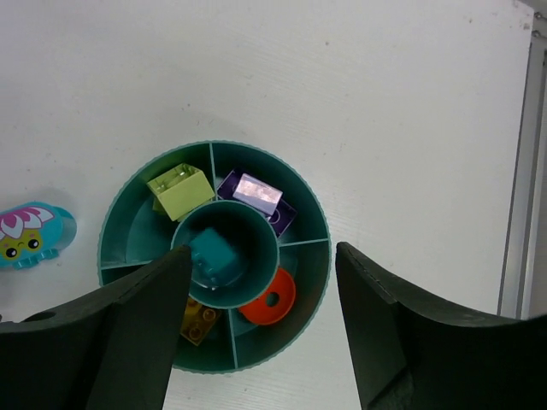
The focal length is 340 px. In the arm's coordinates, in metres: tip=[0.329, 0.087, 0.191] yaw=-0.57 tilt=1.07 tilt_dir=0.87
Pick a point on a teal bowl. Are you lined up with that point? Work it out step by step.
Teal bowl: at (135, 237)
Spot straight below the gripper: (226, 260)
Error right in the picture ≈ -0.076 m
Error up in the picture ≈ 0.018 m
Picture right, in the arm's axes = (cos(yaw), sin(yaw)) = (cos(-0.57), sin(-0.57)) = (0.842, -0.540)
Picture up, in the arm's axes = (-sin(yaw), cos(yaw)) = (0.540, 0.842)
Move = error right × picture right + error up × picture up = -0.076 × (0.842, -0.540) + 0.018 × (0.540, 0.842) = (-0.054, 0.056) m
Target = tip + move = (0.329, 0.087) + (-0.054, 0.056) = (0.275, 0.143) m
Length of the move = √((-0.054)² + 0.056²) = 0.078 m
Lined up (within 0.02 m)? 0.078 ≥ 0.02, so no
